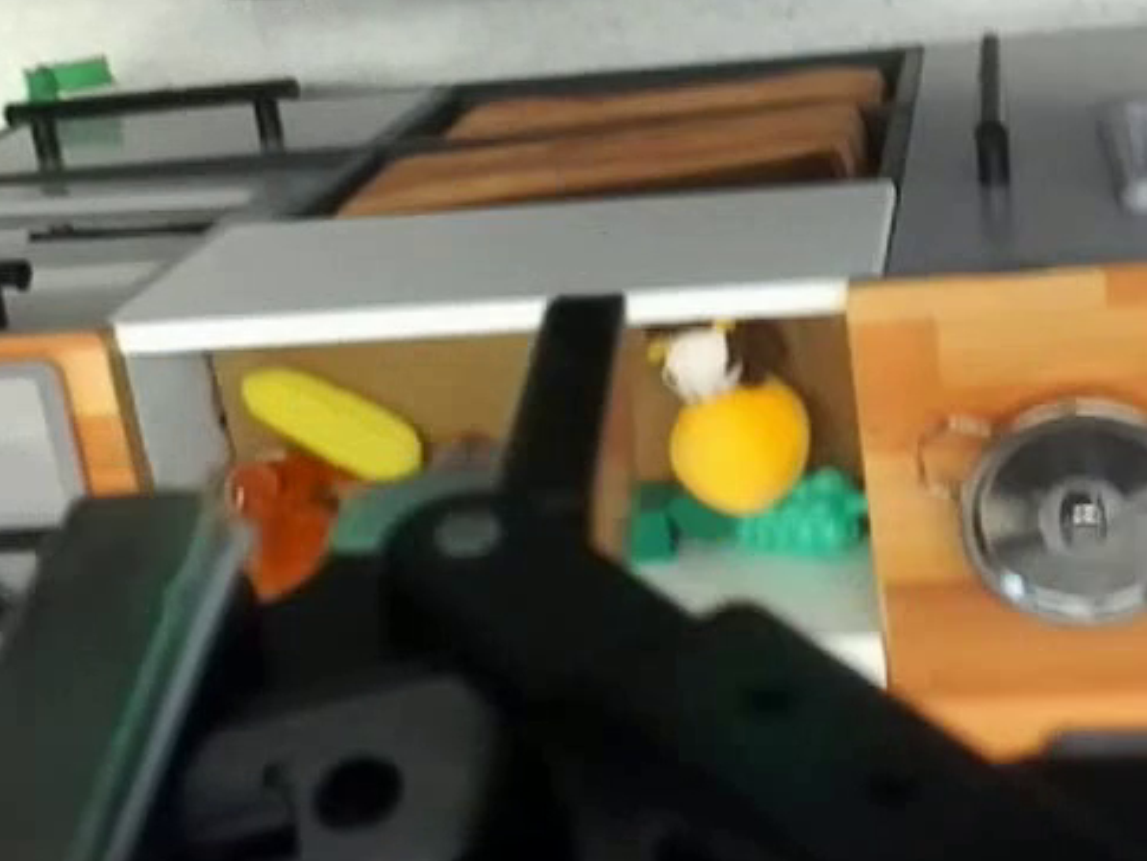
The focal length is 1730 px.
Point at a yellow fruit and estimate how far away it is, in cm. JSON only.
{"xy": [741, 434], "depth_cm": 77.1}
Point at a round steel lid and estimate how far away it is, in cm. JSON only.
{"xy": [1086, 516], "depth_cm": 71.5}
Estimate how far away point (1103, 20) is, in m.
1.239
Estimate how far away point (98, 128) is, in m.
1.200
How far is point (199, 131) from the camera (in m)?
1.176
